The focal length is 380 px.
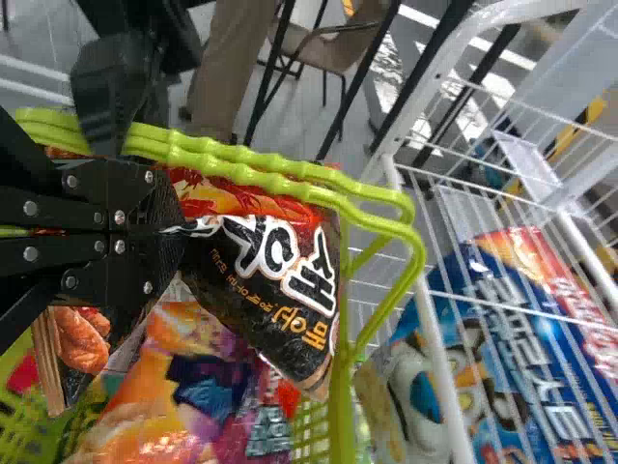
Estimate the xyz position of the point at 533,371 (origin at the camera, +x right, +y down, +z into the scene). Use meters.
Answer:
(0.210, 0.136, 0.359)

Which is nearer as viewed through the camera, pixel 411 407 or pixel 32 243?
pixel 32 243

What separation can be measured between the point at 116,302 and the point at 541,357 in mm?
381

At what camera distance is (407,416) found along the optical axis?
1.423 feet

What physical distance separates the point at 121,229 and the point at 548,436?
0.384 m

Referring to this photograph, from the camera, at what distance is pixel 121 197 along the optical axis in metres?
0.134

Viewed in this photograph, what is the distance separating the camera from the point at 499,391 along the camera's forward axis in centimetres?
36.8

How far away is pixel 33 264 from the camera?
0.099 m

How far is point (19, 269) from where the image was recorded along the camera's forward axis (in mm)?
95

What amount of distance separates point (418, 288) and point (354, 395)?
0.303 metres

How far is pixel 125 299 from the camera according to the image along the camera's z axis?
137mm

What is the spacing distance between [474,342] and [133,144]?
37.6 centimetres

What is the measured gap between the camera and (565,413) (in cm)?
33.7

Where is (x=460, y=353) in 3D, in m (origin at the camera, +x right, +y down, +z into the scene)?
(0.159, 0.135, 0.412)

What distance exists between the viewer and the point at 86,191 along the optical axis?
11.8cm

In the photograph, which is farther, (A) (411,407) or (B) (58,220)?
(A) (411,407)

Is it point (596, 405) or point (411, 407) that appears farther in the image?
point (411, 407)
